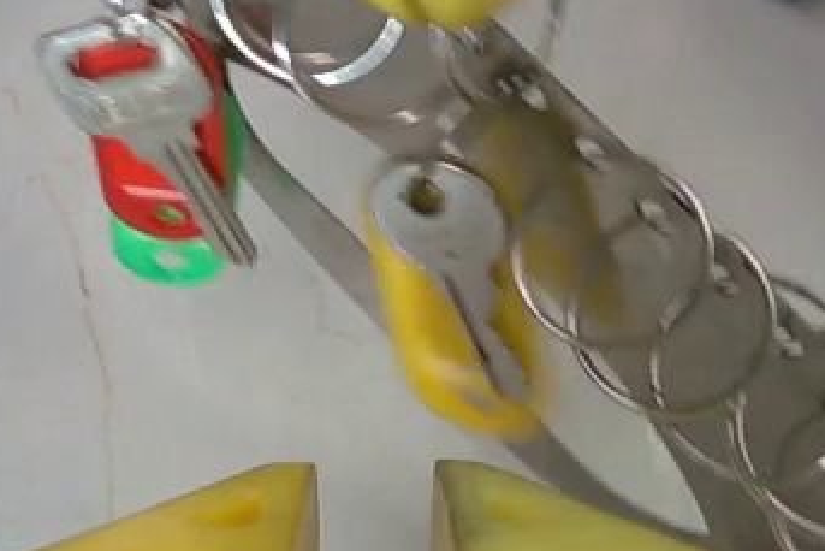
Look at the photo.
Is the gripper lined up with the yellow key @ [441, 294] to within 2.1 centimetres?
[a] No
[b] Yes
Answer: [b] Yes
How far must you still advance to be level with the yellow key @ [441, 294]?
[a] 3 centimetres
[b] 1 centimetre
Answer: [a] 3 centimetres
